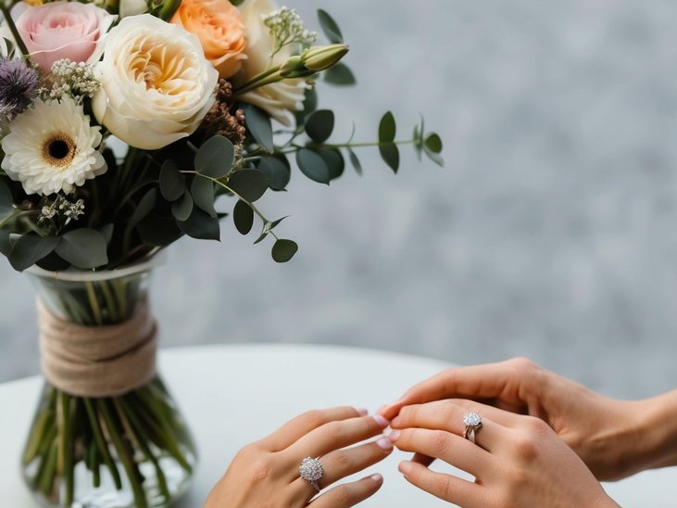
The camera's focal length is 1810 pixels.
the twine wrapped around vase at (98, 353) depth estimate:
1332 millimetres
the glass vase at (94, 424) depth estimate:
1359 millimetres
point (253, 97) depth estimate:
1273 millimetres
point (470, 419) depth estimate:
1289 millimetres
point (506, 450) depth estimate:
1271 millimetres
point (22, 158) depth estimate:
1189 millimetres
